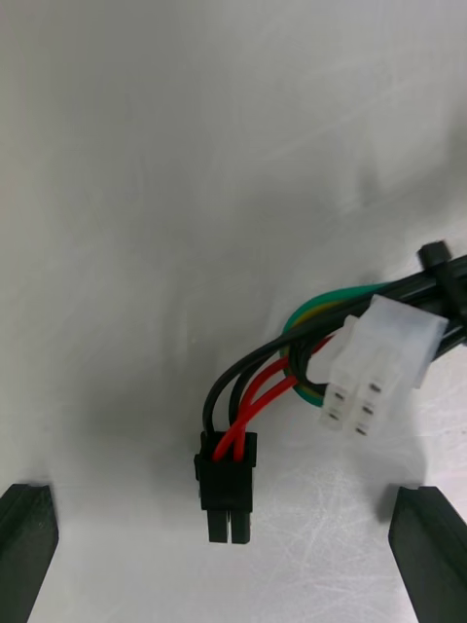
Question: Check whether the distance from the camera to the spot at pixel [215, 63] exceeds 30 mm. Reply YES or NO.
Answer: YES

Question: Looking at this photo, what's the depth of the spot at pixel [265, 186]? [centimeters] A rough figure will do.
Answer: 8 cm

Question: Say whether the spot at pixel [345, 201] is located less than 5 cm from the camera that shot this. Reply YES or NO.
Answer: NO

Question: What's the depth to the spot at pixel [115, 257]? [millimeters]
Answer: 84 mm

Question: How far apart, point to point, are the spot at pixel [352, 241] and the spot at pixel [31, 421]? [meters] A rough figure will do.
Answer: 0.09 m

